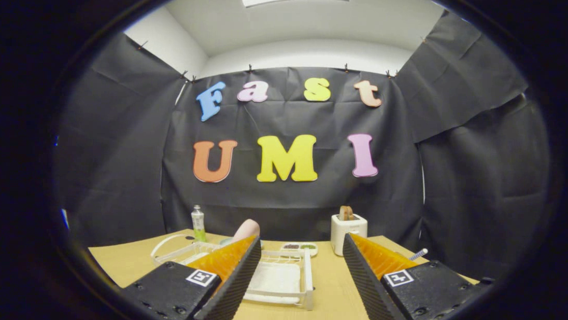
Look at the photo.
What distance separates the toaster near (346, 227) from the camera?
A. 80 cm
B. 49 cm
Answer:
B
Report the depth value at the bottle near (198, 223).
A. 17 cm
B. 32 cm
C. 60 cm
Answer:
C
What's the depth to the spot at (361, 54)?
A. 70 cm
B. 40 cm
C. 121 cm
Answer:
C
